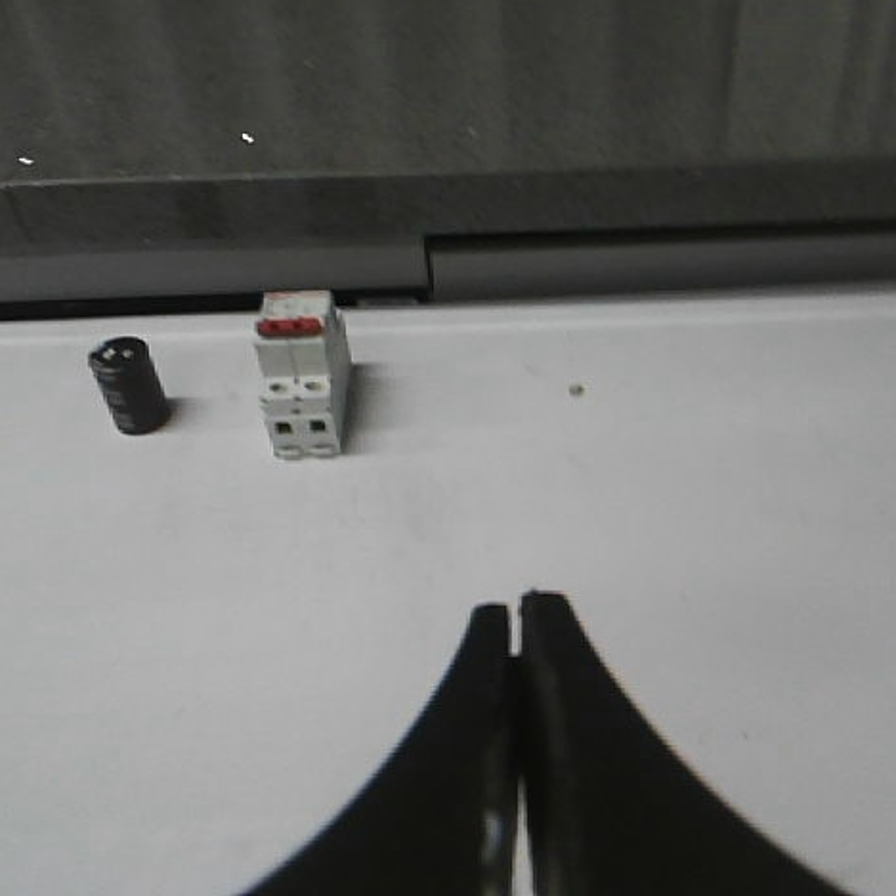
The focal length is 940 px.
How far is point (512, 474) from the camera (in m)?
0.484
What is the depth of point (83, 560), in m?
0.447
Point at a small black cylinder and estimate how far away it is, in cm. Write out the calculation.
Pixel: (121, 362)
Edge pixels: (112, 341), (147, 432)
Apparent span = sqrt((147 - 112)^2 + (432 - 341)^2) = 97 px
Physical span: about 5.1 cm
Distance = focal length * physical span / apparent span = 940 * 5.1 / 97 = 49.4 cm
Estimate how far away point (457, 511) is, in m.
0.466
